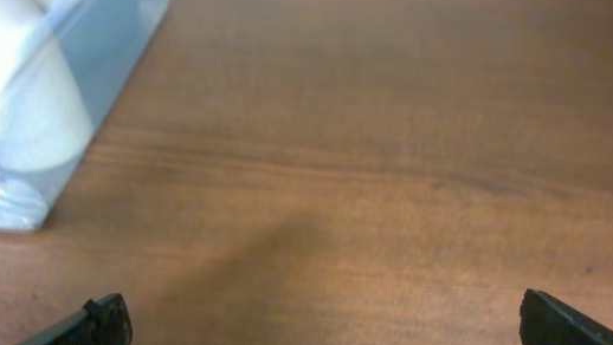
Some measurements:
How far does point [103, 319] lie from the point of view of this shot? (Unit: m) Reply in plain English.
From the viewpoint of this photo, point [103, 319] is 0.085 m away.
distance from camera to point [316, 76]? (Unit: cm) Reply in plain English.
From the lens, point [316, 76] is about 35.4 cm away.
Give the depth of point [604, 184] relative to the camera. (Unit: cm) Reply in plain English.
The estimated depth of point [604, 184] from the camera is 28.2 cm.
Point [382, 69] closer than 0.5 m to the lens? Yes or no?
Yes
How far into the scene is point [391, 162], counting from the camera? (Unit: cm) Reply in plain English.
The range from the camera to point [391, 162] is 29.2 cm.
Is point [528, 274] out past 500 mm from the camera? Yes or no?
No
